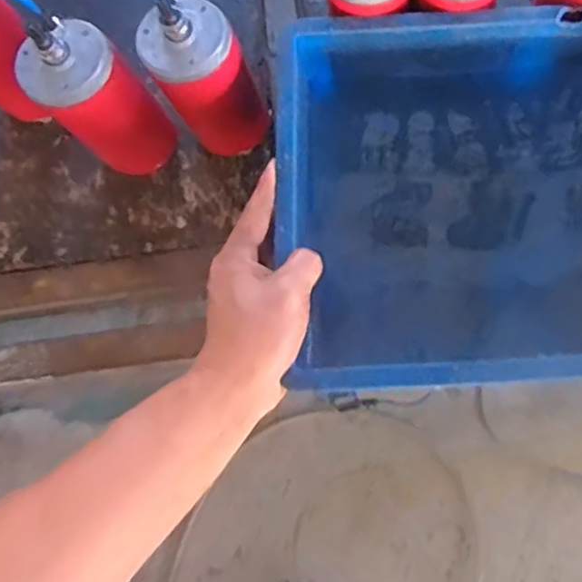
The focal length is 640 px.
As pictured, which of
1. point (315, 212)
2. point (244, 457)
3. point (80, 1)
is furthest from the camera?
point (244, 457)

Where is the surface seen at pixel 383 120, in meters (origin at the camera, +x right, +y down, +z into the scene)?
(0.094, -0.172, 0.617)

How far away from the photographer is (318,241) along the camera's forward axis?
0.57 m

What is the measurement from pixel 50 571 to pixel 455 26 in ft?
1.49

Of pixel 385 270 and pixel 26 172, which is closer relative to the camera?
pixel 385 270

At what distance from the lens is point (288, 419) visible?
1.35 meters

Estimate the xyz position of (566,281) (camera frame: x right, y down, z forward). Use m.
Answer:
(0.258, -0.011, 0.581)

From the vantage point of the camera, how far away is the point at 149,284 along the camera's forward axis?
644mm

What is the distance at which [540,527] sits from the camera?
1.25 meters

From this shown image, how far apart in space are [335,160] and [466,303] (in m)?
0.18

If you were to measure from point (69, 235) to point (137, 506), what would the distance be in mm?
332

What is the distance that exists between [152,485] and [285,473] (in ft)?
3.15

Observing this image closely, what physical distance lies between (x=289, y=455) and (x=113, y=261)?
787mm

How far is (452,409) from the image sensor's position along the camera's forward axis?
129.5cm

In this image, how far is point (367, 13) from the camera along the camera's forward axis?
0.50 m

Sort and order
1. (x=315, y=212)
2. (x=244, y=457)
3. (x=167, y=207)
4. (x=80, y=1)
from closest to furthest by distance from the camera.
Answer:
(x=315, y=212) → (x=167, y=207) → (x=80, y=1) → (x=244, y=457)

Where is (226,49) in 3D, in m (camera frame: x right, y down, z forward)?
(-0.050, -0.194, 0.497)

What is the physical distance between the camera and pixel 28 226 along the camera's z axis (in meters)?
0.68

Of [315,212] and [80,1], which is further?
[80,1]

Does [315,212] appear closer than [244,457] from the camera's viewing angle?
Yes

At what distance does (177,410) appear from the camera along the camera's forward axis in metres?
0.42

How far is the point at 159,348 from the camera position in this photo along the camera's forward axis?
25.54 inches

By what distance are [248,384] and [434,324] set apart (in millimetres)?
217
